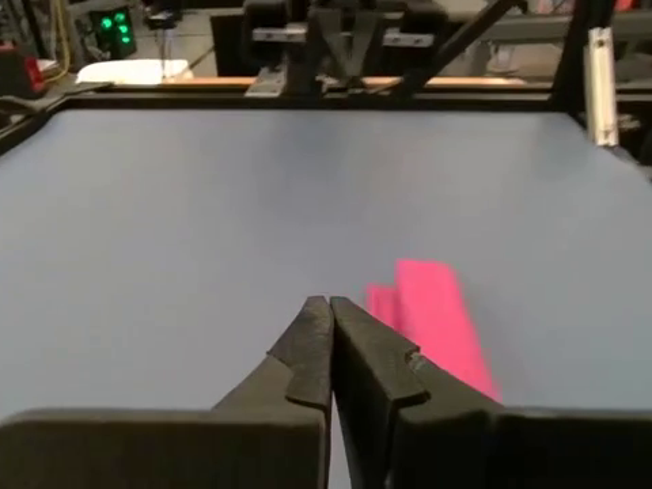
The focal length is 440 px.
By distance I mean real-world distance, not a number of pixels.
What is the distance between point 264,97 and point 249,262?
1.287 feet

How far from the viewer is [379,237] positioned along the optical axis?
38.9 centimetres

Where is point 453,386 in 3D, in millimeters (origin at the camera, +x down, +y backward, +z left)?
(21, -65, -18)

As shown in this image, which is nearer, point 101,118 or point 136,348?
point 136,348

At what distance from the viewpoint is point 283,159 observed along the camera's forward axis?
52.5 cm

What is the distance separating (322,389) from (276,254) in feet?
1.000

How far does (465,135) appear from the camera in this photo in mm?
587

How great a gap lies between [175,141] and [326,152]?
0.205 meters

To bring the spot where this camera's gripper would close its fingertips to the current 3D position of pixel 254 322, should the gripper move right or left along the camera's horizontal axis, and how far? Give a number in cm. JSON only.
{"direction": "left", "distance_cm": 5.0}

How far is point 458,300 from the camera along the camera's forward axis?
28.1cm

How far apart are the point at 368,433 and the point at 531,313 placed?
0.271 metres

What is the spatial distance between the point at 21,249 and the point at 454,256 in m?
0.378

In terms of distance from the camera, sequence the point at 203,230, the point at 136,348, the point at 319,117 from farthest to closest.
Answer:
1. the point at 319,117
2. the point at 203,230
3. the point at 136,348

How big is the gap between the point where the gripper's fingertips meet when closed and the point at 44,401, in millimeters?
223

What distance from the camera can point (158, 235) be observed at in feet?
1.281

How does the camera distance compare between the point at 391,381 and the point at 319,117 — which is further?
the point at 319,117

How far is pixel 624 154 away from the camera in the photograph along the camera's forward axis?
21.03 inches

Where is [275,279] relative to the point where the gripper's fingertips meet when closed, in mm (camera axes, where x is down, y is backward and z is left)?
(7, -228, 41)

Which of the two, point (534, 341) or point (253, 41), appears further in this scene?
point (253, 41)

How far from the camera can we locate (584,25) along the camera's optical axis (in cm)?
59.1

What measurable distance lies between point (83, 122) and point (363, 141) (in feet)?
1.382

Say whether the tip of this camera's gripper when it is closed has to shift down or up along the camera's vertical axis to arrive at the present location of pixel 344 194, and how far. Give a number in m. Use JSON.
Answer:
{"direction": "up", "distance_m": 0.071}

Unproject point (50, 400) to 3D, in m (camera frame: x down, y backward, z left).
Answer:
(0.091, -0.242, 0.161)

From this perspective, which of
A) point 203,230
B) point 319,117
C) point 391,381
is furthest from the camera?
point 319,117

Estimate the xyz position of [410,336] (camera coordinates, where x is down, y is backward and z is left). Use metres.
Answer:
(0.051, -0.251, -0.047)

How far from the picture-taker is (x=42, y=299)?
1.038 feet

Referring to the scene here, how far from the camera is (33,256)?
0.362m
